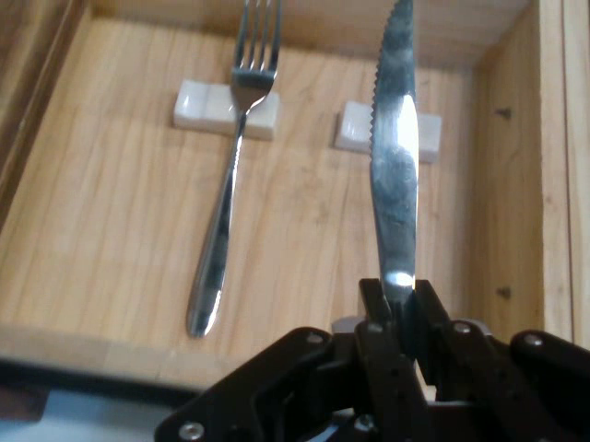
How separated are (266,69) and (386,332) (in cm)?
31.6

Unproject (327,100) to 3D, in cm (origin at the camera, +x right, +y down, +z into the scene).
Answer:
(2.5, -9.4, 43.7)

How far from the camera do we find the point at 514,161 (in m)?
0.36

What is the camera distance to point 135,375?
10.23 inches

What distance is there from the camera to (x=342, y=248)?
1.283ft

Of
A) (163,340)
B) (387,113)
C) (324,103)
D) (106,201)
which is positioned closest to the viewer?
(387,113)

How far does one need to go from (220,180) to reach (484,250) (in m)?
0.19

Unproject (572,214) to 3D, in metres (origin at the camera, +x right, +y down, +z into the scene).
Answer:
(0.152, -0.003, 0.309)

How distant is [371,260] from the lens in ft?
1.27

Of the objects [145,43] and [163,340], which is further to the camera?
[145,43]

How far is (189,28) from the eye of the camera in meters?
0.46

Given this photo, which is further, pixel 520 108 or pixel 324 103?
pixel 324 103

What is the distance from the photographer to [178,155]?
41.2cm

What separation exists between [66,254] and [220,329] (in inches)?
4.60

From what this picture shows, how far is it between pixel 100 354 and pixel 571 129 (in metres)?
0.29

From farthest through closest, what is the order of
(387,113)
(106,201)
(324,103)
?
(324,103) > (106,201) > (387,113)

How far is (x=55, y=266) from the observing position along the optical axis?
14.79 inches

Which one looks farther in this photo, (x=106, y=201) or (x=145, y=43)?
(x=145, y=43)

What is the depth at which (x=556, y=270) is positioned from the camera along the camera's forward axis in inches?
11.70

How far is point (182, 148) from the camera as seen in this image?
41.4cm

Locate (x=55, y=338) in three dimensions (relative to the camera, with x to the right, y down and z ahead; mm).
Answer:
(-112, 56, 264)

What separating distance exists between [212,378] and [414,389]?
170mm

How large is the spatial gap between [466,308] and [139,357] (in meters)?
0.22
